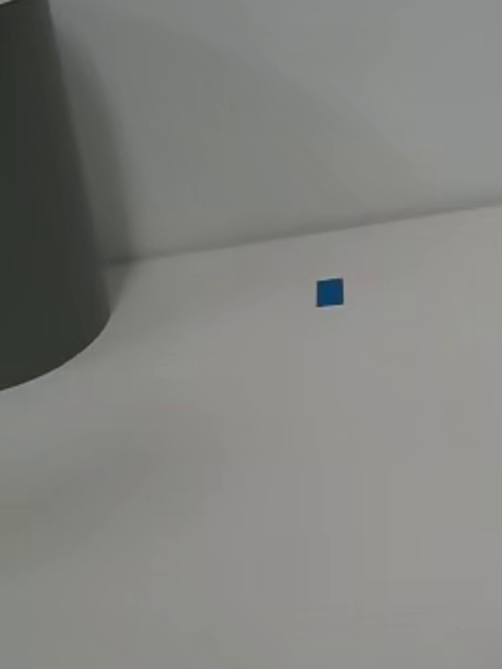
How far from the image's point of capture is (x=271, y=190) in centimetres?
63.8

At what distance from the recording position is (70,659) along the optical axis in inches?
13.03

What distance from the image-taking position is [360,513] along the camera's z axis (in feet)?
1.23

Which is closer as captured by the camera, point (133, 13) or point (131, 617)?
point (131, 617)

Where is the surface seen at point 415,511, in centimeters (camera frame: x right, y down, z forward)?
(7.6, 8.2, 36.9)

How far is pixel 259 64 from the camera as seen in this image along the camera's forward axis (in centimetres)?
58.7

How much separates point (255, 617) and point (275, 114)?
0.39 meters

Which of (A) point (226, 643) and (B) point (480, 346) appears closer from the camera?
(A) point (226, 643)

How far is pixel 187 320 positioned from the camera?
0.57m

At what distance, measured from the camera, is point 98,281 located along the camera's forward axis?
574mm

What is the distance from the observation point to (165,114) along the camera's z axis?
60.8cm

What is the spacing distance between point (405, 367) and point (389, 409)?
0.04 metres

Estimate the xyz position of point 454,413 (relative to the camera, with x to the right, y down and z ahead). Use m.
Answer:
(0.108, 0.042, 0.425)

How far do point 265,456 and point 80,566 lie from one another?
0.11 meters

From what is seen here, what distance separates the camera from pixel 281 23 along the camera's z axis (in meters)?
0.57

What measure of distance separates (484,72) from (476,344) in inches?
9.03

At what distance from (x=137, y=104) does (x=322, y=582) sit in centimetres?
40.1

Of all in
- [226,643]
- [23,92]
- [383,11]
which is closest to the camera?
[226,643]

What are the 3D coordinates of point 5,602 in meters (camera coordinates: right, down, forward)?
(-0.113, 0.124, 0.365)

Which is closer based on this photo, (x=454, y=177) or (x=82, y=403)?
(x=82, y=403)

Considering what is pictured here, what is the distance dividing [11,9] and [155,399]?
237 mm

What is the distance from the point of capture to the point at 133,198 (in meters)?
0.65

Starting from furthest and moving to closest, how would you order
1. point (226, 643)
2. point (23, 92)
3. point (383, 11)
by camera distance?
1. point (383, 11)
2. point (23, 92)
3. point (226, 643)
